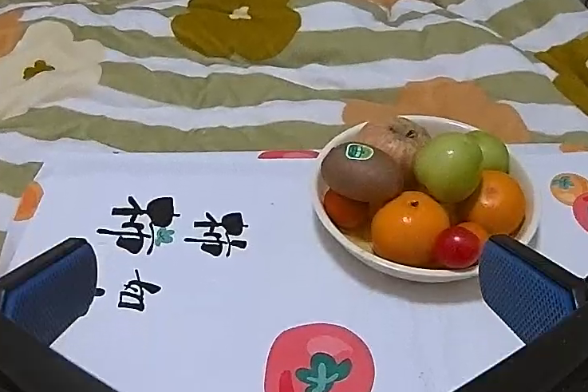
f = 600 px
Width across the kiwi located at (360, 171), please. Answer: 4.3 cm.
how long the kiwi located at (360, 171) in real life Answer: 6.6 cm.
